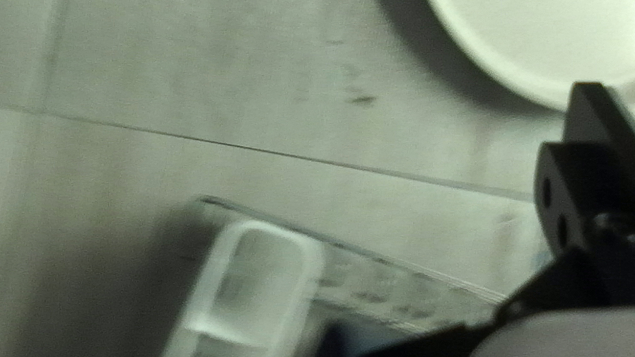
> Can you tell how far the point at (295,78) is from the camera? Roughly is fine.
Roughly 0.45 meters from the viewpoint.
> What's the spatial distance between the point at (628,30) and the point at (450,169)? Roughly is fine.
About 0.15 meters, straight-line.
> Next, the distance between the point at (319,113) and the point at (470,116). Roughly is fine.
It's about 0.09 meters.
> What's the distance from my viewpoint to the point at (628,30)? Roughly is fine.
Looks like 0.47 meters.
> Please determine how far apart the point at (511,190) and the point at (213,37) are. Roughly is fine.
About 0.20 meters apart.
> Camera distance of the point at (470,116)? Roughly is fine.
About 0.47 meters from the camera.
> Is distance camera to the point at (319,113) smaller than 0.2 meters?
No
